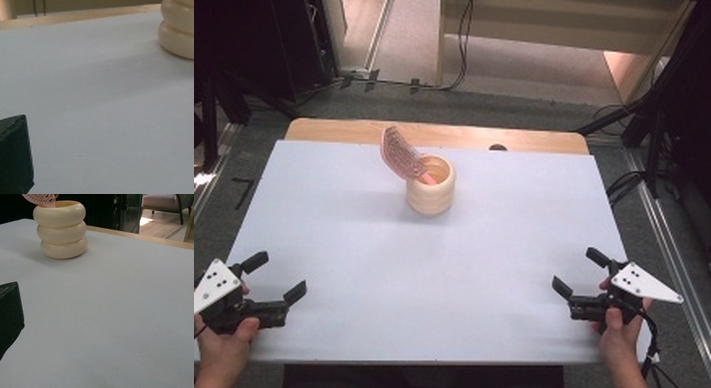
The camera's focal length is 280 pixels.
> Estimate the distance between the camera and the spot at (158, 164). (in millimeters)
210
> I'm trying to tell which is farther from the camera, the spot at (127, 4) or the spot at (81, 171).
spot at (127, 4)
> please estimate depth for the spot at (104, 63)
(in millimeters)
354
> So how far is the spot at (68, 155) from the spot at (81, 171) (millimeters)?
19
